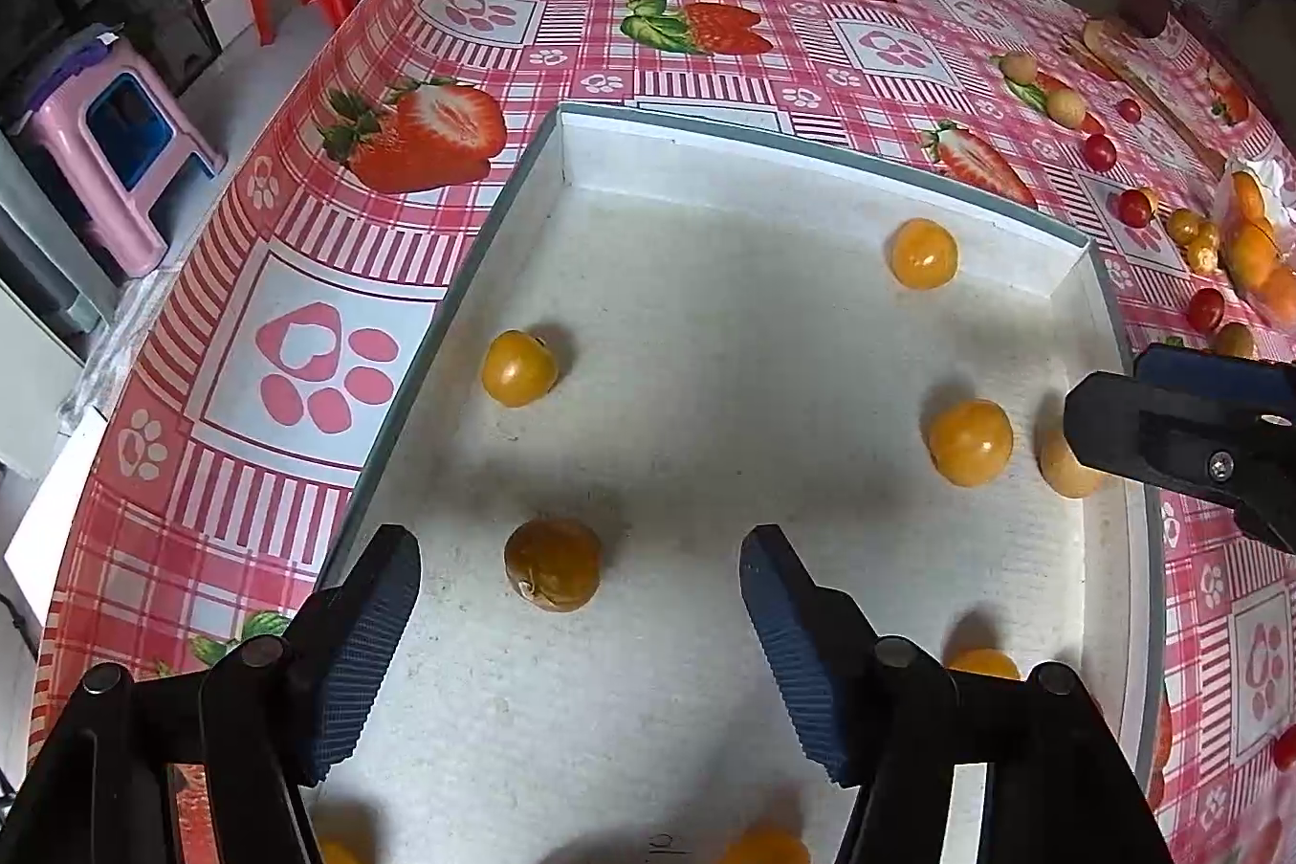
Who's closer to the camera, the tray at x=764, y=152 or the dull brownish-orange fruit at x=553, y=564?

The dull brownish-orange fruit.

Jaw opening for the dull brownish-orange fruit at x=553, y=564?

2.2 centimetres.

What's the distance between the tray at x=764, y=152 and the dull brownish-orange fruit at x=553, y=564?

14.8 centimetres.

